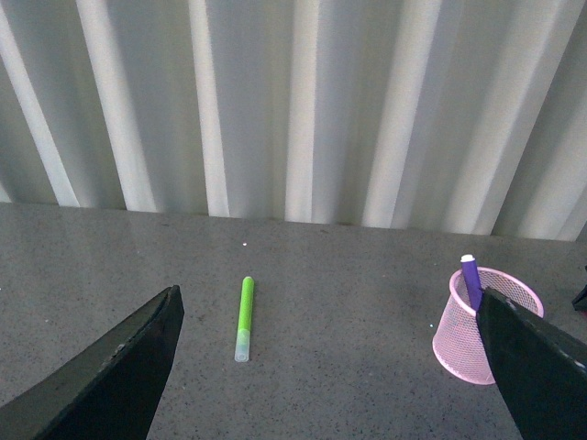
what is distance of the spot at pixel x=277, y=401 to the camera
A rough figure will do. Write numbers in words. Thirty-seven centimetres.
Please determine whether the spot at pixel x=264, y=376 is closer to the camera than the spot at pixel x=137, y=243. Yes.
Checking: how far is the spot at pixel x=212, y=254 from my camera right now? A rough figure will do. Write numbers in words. Fifty-eight centimetres.
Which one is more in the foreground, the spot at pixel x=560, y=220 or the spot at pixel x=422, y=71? The spot at pixel x=422, y=71.
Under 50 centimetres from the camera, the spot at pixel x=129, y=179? No.
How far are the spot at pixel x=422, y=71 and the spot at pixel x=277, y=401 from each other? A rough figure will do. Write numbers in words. Forty-seven centimetres.
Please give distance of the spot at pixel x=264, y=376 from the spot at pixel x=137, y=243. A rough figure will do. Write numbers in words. Thirty-three centimetres.
